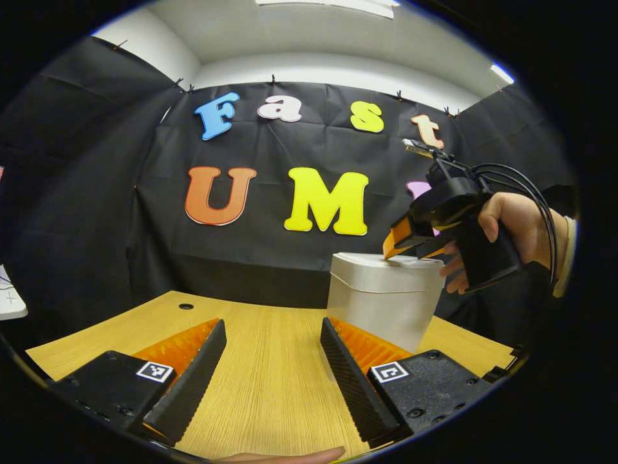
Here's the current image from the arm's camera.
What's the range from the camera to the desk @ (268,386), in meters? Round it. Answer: It's 0.25 meters away.
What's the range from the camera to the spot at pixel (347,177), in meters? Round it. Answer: It's 0.82 meters away.
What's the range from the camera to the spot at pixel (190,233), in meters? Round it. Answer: It's 0.70 meters away.
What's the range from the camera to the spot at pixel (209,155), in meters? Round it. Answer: It's 0.76 meters away.
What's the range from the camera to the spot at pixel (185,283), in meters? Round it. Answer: It's 0.68 meters away.
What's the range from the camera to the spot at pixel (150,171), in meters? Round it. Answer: It's 0.67 meters away.
